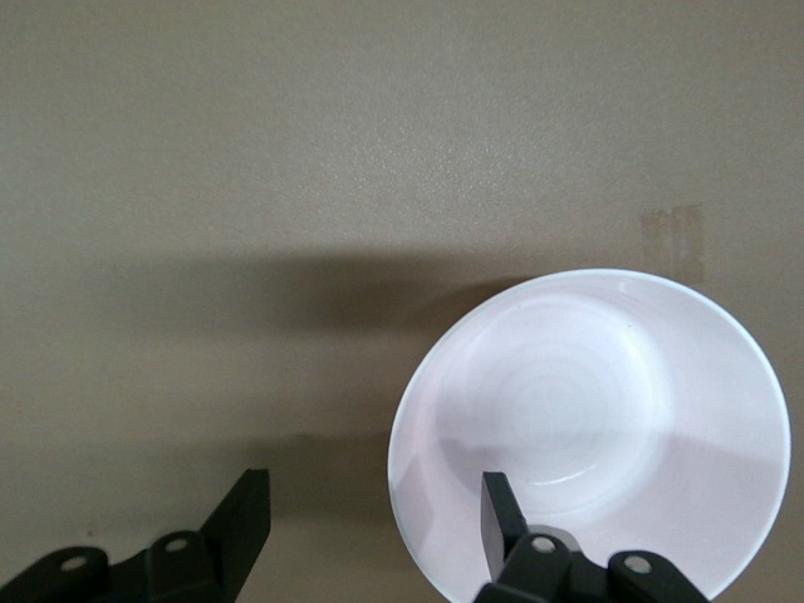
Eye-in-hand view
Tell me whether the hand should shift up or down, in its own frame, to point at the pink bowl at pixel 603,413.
Up

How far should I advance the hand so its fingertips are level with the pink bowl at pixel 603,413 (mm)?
20 mm

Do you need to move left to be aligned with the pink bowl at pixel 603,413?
No

